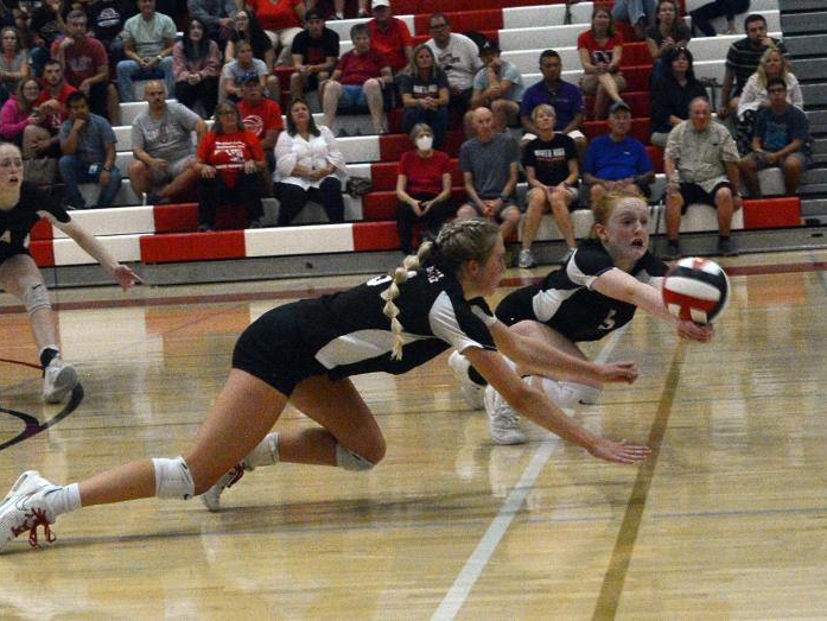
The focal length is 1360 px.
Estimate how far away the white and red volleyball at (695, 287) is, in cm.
515.2
